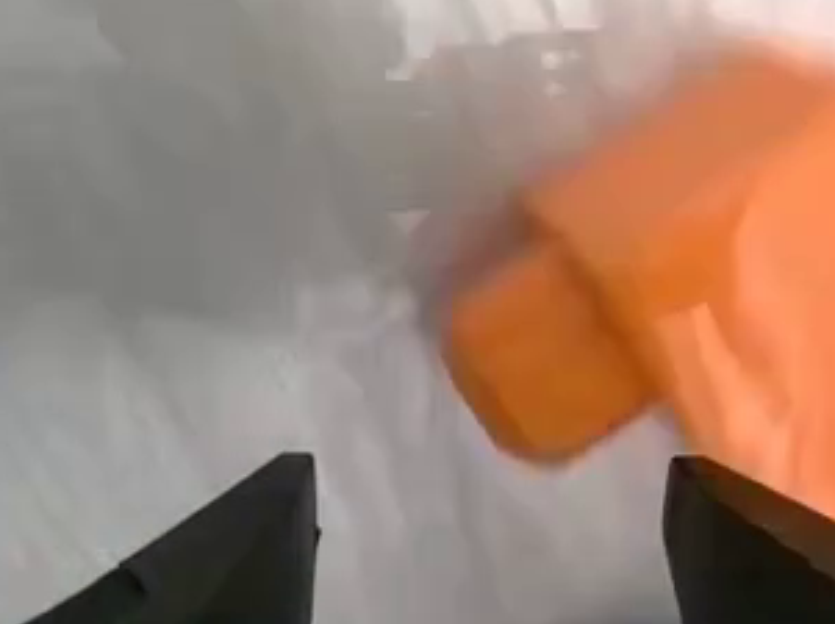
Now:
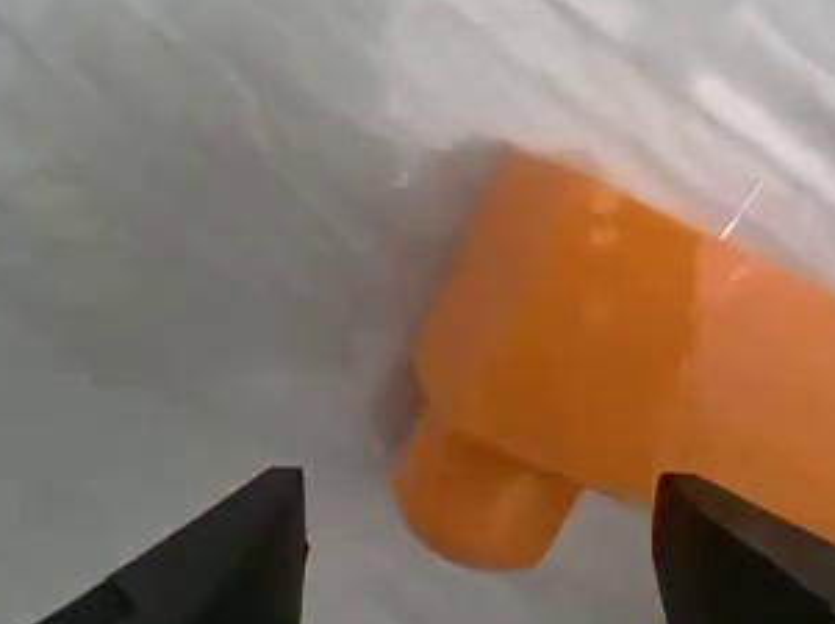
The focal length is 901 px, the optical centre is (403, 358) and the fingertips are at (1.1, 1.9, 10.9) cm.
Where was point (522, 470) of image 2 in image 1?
[613, 337]
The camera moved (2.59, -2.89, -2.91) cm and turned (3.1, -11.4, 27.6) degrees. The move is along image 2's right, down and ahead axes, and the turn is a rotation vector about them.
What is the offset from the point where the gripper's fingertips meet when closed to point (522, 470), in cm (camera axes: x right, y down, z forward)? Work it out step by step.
In image 1: (613, 337)
Lens distortion: small
Corrected for the turn = (613, 337) rotated by (-3.1, 11.4, -27.6) degrees = (781, 239)
Parallax in x = 781 - 522 = 259 px
Pixels from centre = 781 - 403 = 378 px
Depth = (focal length * move right - pixels from centre * move ahead) / parallax = (901 * 2.59 - 378 * (-2.91)) / 259 = (2333.59 - (-1099.98)) / 259 = 3433.57 / 259 = 13.3 cm
Right of the camera = (x - centre x) * depth / focal length = (522 - 403) * 13.3 / 901 = 1.8 cm
Down from the camera = (y - centre y) * depth / focal length = (470 - 358) * 13.3 / 901 = 1.7 cm
From the fingertips = (right, down, depth) - fingertips = (1.8, 1.7, 13.3) - (1.1, 1.9, 10.9) = (0.7, -0.2, 2.4) cm
Is that point where the fingertips would close? no
